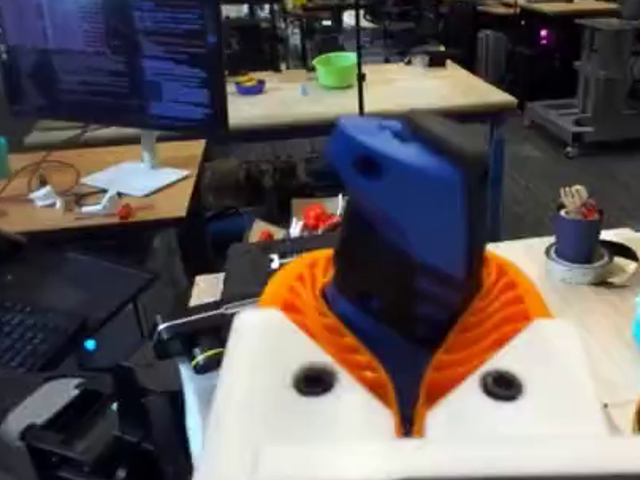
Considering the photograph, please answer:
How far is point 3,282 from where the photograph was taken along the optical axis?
3.226 ft

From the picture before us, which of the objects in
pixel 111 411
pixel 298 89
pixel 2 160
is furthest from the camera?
pixel 298 89

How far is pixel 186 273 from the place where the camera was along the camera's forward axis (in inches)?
80.70

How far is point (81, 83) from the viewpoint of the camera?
157.5cm

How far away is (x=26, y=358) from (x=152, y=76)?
902 millimetres

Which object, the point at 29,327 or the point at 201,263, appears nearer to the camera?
the point at 29,327

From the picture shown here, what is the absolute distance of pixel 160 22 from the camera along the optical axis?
1.435 metres

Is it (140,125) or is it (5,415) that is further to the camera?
(140,125)

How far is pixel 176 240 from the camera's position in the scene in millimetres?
2049

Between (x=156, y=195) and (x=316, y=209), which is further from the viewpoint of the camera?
(x=156, y=195)

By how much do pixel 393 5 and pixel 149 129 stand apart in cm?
427.5

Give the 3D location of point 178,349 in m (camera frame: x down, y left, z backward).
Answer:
(0.057, 0.072, -0.314)

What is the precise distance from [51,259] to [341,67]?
168.8 centimetres

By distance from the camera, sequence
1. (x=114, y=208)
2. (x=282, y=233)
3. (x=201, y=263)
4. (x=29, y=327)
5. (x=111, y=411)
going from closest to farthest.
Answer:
(x=111, y=411) < (x=29, y=327) < (x=282, y=233) < (x=114, y=208) < (x=201, y=263)

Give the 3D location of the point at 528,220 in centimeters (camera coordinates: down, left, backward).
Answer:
(-9.6, -105.6, -284.2)

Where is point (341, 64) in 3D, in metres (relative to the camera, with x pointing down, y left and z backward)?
(-0.751, -0.093, -2.452)

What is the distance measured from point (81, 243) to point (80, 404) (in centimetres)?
110.6

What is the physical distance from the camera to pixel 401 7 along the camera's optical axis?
525.8cm

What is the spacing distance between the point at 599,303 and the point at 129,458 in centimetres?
65.6

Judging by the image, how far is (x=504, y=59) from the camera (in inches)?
175.02

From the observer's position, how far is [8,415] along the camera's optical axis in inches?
16.61

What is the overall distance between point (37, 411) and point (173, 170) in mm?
1345

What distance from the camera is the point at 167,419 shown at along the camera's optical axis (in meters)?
0.325
